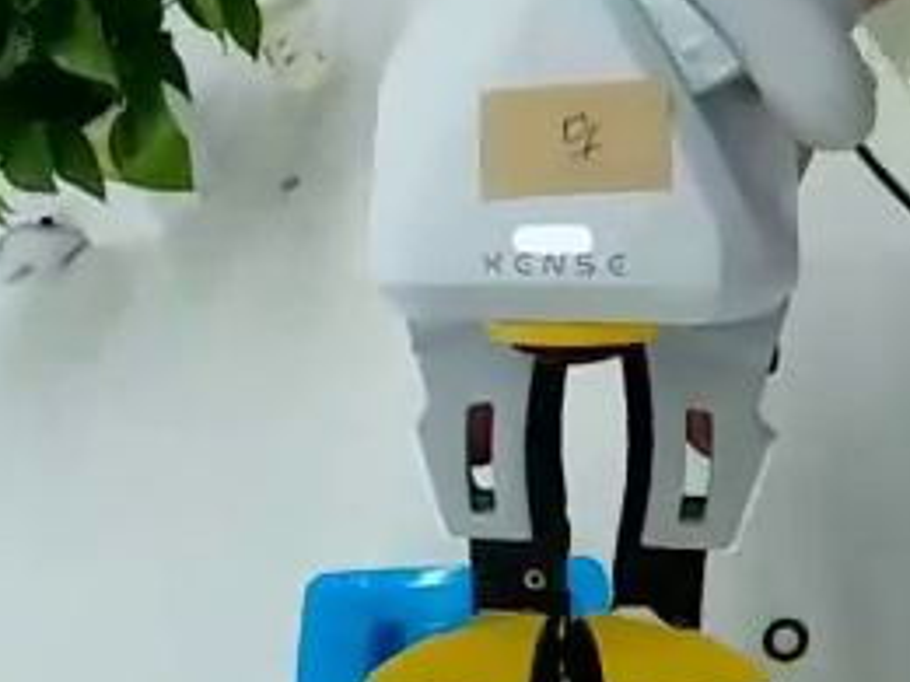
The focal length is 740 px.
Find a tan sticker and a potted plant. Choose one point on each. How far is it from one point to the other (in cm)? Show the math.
Tan sticker: pixel (582, 138), depth ≈ 9.5 cm
Potted plant: pixel (29, 68), depth ≈ 36.3 cm
Gap in the image plane ≈ 35.7 cm
Depth gap = 36.3 - 9.5 = 26.8 cm
Distance = √(gap in the image plane² + depth gap²) = √(35.7² + 26.8²) = 44.6 cm
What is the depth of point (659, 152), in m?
0.094
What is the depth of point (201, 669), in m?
0.297
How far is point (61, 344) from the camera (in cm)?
48.4
